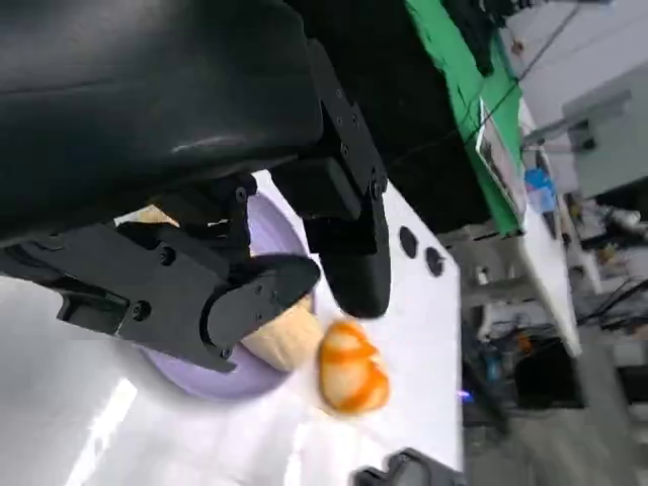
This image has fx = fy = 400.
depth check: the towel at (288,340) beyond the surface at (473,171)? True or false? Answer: False
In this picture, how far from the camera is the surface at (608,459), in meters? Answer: 3.785
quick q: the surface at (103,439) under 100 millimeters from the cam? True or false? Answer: False
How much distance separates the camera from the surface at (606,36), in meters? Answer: 1.850
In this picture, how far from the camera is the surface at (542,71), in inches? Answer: 79.1
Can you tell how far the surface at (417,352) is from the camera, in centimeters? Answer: 60.6
